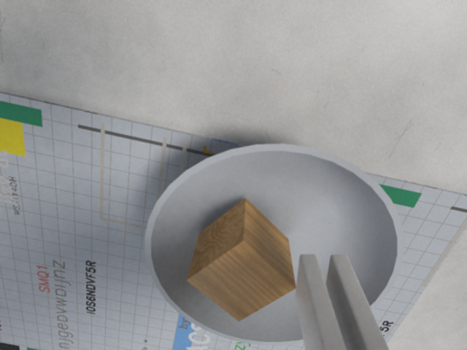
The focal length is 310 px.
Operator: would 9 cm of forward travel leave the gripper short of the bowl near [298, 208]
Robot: No
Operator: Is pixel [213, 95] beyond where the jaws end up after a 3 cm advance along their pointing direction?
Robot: Yes
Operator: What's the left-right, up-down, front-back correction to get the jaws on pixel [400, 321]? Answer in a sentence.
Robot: It's 8 cm right, 9 cm down and 5 cm forward.
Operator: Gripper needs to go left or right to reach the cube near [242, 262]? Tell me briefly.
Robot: Going by the photo, left.
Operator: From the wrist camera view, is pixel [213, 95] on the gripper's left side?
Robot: Yes
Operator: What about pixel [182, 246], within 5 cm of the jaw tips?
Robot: No
